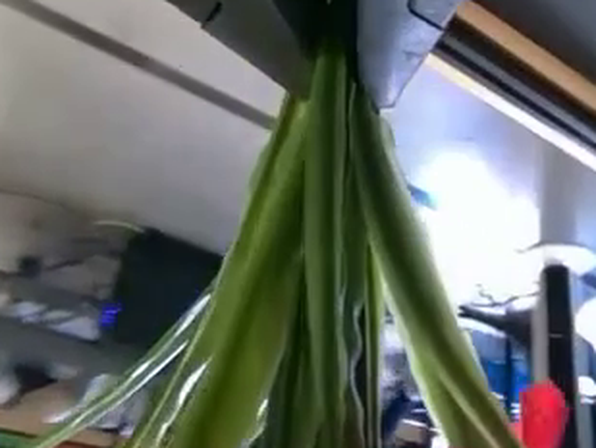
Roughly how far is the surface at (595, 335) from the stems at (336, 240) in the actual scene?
303.3 centimetres.
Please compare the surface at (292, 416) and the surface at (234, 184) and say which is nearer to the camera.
The surface at (292, 416).
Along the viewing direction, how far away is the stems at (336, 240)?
9.3 centimetres.
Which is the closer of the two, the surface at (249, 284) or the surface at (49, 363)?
The surface at (249, 284).
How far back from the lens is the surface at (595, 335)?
275.8 centimetres.
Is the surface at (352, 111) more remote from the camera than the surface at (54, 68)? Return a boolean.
False
